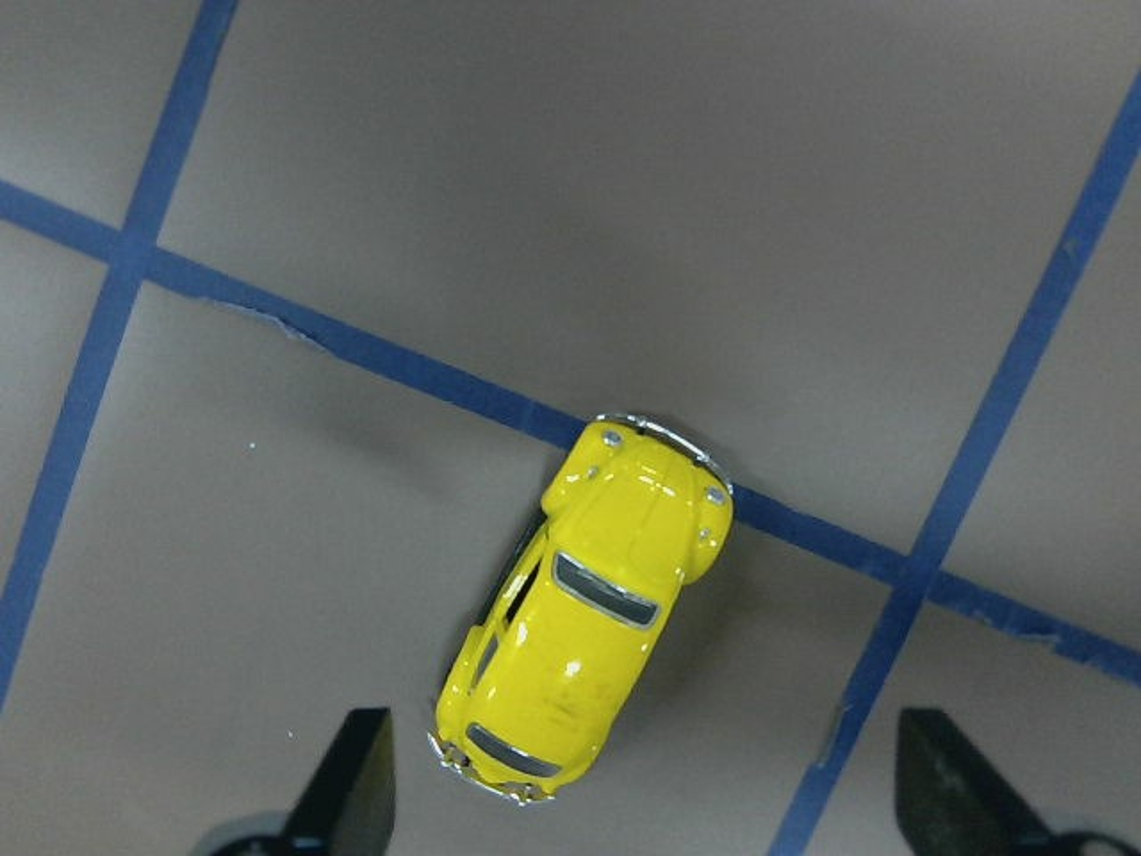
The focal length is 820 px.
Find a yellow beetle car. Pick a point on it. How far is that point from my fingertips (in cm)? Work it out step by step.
Where the fingertips would meet: pixel (639, 727), depth ≈ 16.0 cm
Yellow beetle car: pixel (632, 525), depth ≈ 20.7 cm
Forward = object depth - fingertip depth = 20.7 - 16.0 = 4.7 cm
Right of the fingertips ≈ 0.2 cm
Down from the fingertips ≈ -3.4 cm
Straight-line distance = √(forward² + right² + down²) = √(4.7² + 0.2² + (-3.4)²) = 5.8 cm
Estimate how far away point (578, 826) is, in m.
0.237
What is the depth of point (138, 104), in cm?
20.9
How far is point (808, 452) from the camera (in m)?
0.222
